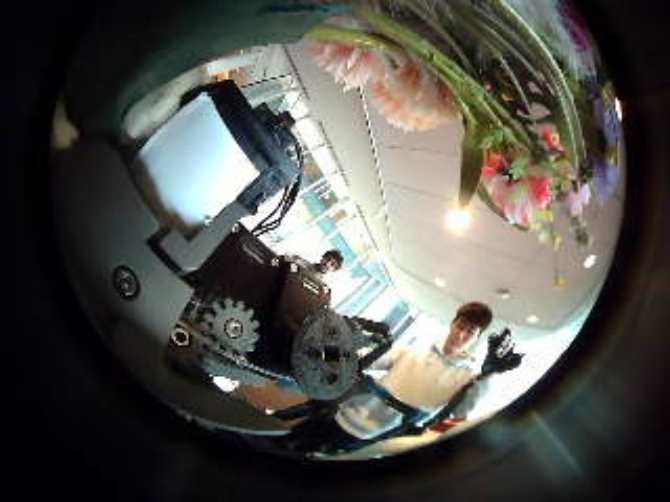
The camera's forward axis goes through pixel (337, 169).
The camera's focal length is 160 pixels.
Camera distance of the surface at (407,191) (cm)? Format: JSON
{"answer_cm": 204}
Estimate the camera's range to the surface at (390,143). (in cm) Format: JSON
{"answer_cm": 188}
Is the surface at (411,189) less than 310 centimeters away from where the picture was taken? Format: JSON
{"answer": true}
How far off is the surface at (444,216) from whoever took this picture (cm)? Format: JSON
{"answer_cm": 168}
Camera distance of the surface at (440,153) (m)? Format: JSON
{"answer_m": 1.41}
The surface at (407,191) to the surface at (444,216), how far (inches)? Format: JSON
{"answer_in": 23}
